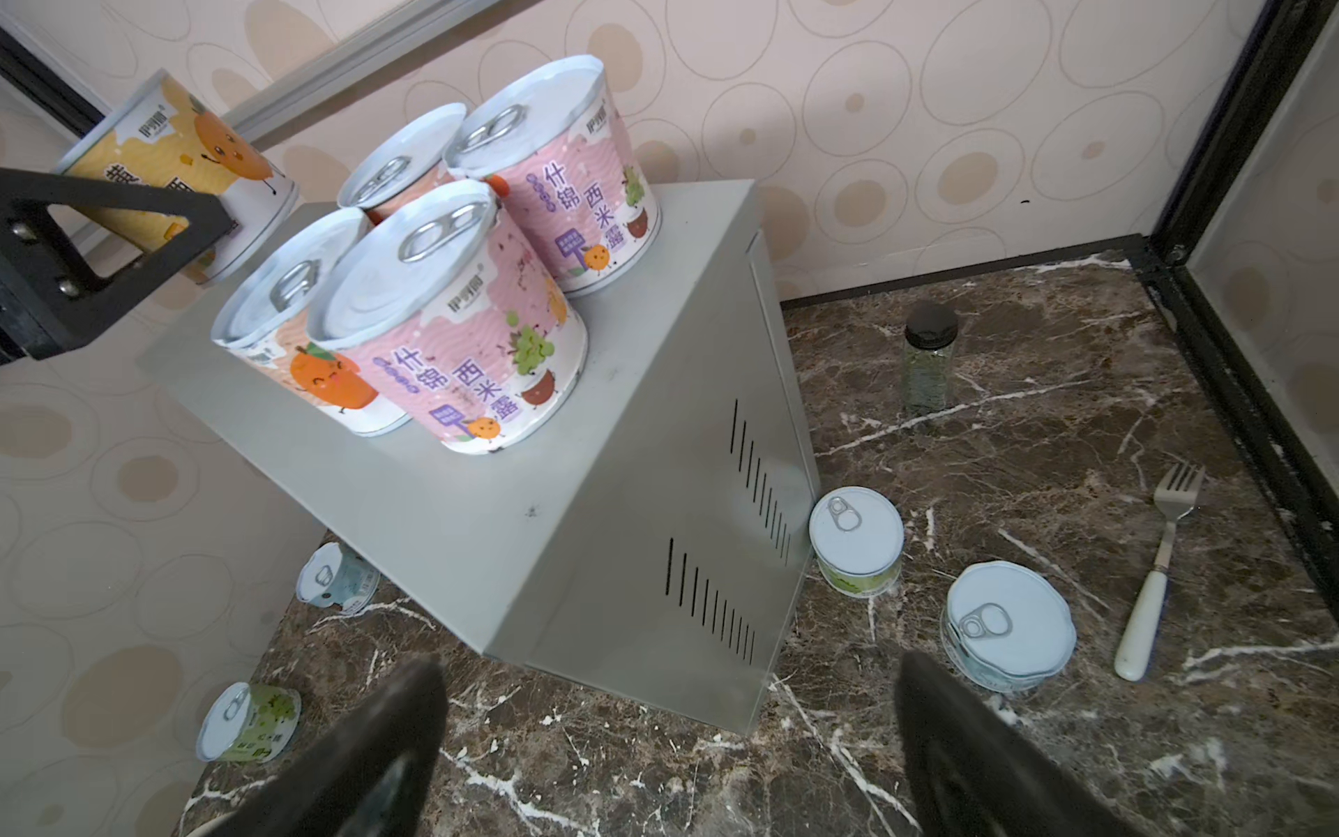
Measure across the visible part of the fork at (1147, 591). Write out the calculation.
Real size ≈ 17.2 cm
Edge pixels: (1122, 677), (1185, 463)
Size in pixels = √((1185 - 1122)² + (677 - 463)²) = 223 px
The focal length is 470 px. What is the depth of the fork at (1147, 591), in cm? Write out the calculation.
Distance = focal length · real size / size in pixels = 470 · 17.2 / 223 = 36.3 cm
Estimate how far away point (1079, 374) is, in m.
0.459
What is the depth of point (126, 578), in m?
0.596
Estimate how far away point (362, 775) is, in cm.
7.2
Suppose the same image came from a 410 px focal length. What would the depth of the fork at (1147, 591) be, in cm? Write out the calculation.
Distance = focal length · real size / size in pixels = 410 · 17.2 / 223 = 31.6 cm
